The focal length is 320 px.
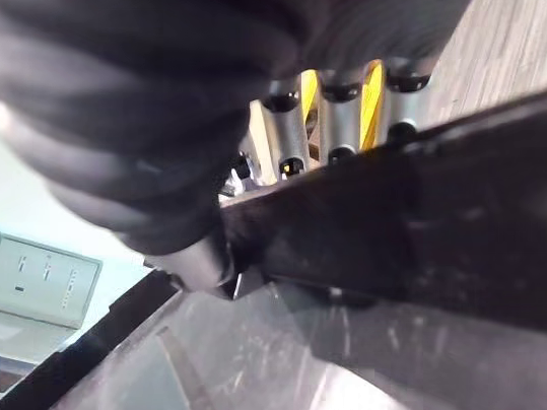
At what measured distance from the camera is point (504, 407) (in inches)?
2.44

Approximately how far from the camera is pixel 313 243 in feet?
0.33

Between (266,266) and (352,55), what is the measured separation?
0.250ft

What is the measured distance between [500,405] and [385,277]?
1.42 inches

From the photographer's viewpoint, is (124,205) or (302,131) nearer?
(124,205)

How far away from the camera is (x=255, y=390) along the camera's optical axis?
96 mm

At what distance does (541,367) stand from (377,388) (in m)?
0.04

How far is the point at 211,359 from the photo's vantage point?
4.49 inches

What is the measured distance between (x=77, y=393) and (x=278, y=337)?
126 millimetres

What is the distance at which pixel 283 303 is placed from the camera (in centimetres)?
11.5

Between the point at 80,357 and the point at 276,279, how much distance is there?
0.400 feet

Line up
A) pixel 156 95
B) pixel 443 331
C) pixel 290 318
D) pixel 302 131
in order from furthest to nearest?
1. pixel 302 131
2. pixel 290 318
3. pixel 443 331
4. pixel 156 95

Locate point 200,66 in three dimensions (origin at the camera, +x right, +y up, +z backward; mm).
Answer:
(-12, 23, -55)

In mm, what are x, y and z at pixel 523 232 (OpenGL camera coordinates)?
(48, -5, -61)

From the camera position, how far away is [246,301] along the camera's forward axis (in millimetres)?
126

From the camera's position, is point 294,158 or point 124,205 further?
point 294,158

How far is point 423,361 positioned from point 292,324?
4.3cm

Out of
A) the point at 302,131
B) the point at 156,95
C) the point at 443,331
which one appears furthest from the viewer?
the point at 302,131

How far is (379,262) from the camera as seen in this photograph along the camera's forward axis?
87mm

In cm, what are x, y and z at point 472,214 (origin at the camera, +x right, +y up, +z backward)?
(4.0, -0.2, -6.5)

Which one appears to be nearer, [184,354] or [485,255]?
[485,255]

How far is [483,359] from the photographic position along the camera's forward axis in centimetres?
7.0

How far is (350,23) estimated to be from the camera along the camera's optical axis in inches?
2.98
